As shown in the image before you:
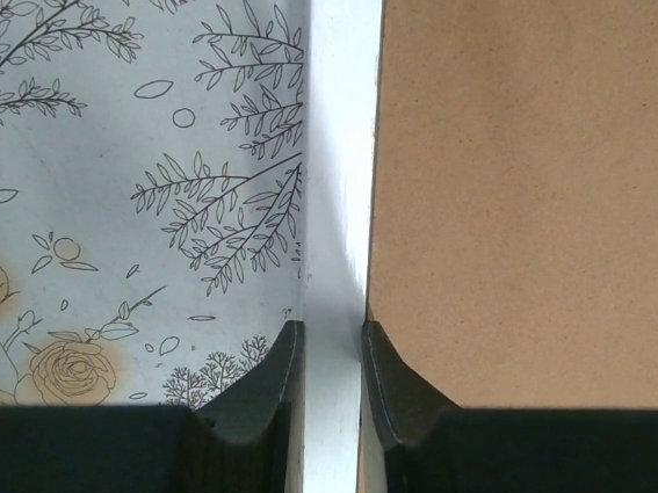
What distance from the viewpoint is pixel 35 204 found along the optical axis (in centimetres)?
15.3

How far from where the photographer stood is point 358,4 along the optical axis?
0.12 m

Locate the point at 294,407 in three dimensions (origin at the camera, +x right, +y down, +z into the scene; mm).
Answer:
(-6, 27, 83)

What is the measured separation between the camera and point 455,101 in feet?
0.48

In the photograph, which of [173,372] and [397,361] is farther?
[173,372]

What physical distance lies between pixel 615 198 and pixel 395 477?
0.14 metres

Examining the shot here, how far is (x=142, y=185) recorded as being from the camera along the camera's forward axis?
15.4 cm

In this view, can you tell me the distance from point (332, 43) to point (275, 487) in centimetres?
10.4

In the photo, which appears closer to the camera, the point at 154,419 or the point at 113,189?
the point at 154,419

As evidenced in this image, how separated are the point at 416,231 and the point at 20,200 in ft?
0.39

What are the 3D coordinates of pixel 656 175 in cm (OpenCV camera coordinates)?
(10.3, -2.2, 15.4)

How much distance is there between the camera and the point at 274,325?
16.9 centimetres

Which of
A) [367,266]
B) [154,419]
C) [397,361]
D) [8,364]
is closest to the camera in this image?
[154,419]

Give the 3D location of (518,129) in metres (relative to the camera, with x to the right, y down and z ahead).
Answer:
(0.057, -0.035, 0.149)

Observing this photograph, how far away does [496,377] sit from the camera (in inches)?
6.67

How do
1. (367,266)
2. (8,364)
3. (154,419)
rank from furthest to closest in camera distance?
(8,364)
(367,266)
(154,419)

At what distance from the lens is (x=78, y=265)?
159mm

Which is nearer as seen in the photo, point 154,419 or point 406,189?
point 154,419

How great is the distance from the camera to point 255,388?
91 mm

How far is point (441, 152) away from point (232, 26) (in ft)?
0.23

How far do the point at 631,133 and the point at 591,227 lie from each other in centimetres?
3.1

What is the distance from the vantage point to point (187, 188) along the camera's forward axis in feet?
0.51

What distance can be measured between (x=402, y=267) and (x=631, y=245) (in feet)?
0.25
